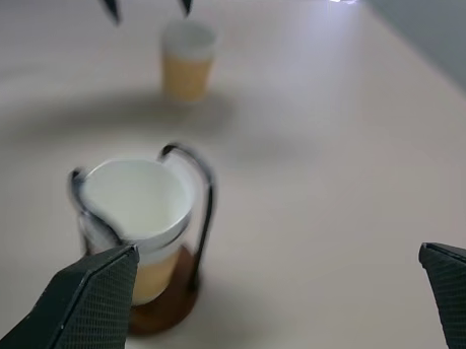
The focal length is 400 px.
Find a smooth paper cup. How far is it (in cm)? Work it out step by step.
Position in the image: (187, 40)
Opposite edges: (162, 60), (212, 60)
Span in pixels = 212 - 162 = 50 px
Real span ~ 5.8 cm
Distance from the camera = focal length * real span / span in pixels = 400 * 5.8 / 50 = 46.4 cm
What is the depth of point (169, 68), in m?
0.467
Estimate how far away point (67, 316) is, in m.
0.066
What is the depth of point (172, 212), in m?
0.271
